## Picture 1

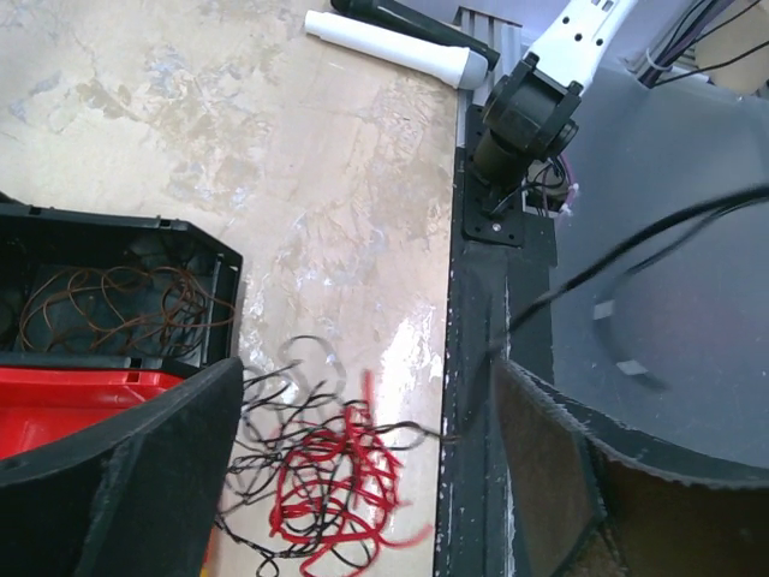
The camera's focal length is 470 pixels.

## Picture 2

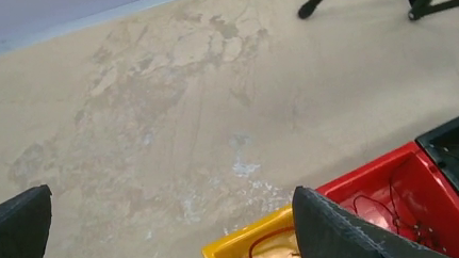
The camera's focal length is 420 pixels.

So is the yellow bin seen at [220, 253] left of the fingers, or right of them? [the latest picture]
right

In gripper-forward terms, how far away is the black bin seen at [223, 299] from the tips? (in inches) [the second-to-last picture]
6.8

